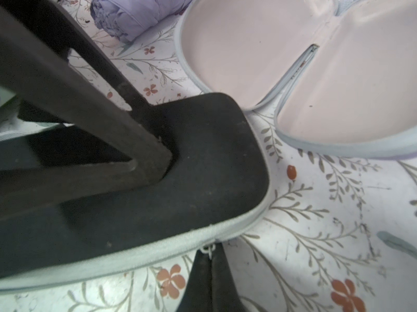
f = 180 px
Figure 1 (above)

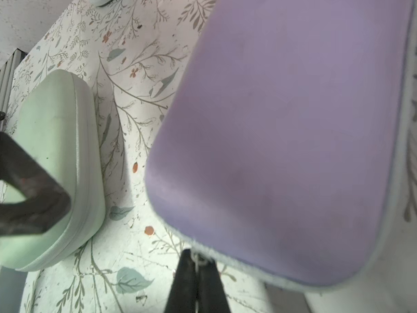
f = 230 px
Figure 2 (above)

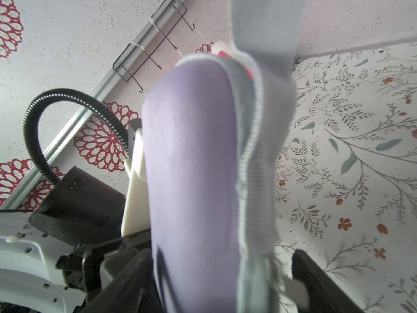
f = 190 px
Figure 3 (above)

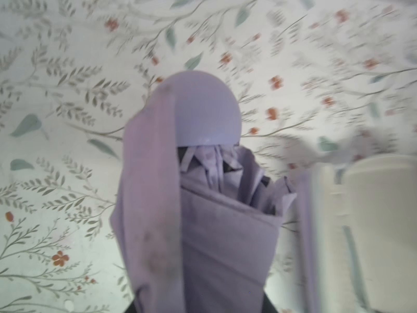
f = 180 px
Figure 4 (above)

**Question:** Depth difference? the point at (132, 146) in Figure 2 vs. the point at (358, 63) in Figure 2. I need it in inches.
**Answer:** 4

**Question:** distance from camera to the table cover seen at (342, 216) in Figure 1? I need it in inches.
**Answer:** 4

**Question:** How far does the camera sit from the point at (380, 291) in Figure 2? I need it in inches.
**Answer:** 4

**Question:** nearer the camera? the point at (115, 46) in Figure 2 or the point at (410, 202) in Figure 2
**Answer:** point at (410, 202) in Figure 2

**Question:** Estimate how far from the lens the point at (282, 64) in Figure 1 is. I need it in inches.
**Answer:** 6

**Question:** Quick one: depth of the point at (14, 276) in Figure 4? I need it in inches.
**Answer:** 6

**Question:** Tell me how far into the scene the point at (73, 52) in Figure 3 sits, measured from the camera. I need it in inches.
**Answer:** 20

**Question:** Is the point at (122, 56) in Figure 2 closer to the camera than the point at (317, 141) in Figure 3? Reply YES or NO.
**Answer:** YES

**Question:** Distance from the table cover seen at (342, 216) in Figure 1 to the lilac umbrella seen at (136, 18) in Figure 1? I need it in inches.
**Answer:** 10

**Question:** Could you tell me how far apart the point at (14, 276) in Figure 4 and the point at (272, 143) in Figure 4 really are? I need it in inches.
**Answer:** 11

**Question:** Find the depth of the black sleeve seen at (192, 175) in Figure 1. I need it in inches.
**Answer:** 3

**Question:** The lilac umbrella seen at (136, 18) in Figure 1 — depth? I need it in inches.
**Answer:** 7

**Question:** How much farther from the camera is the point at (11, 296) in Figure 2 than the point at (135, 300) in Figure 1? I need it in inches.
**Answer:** 4

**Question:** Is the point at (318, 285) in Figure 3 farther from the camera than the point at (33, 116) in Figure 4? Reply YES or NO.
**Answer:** NO

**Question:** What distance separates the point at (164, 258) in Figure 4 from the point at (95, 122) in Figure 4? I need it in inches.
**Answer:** 7

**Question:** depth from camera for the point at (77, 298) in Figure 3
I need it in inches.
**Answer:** 13

